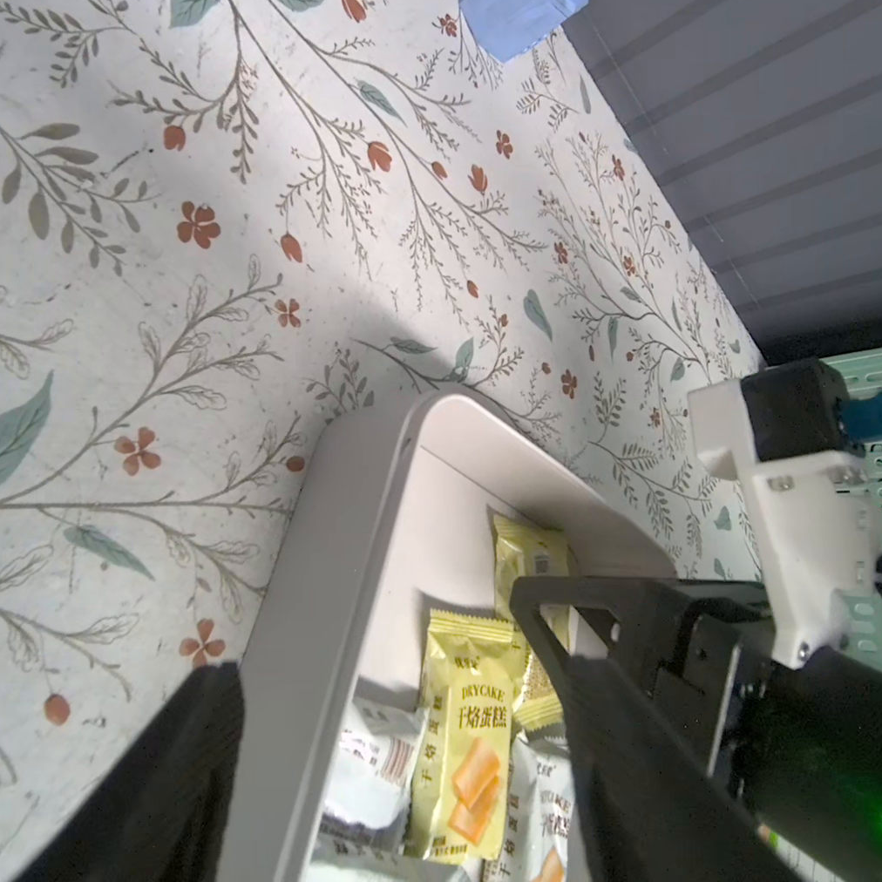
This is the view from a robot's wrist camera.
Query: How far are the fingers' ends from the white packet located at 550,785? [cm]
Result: 21.0 centimeters.
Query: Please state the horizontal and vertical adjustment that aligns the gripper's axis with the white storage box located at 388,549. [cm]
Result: Left: 0.2 centimeters and down: 3.9 centimeters.
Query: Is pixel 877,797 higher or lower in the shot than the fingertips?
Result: Lower.
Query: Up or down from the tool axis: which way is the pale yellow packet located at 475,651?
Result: Down.
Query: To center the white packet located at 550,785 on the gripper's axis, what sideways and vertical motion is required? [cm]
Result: Right: 6.7 centimeters and down: 18.0 centimeters.
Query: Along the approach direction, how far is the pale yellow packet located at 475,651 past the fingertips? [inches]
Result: 4.2 inches.
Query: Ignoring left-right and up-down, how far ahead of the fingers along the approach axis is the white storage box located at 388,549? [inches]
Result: 2.8 inches.
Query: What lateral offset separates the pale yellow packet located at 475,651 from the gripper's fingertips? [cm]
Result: Right: 3.4 centimeters.
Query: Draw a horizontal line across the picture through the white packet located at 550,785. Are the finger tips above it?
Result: Yes.
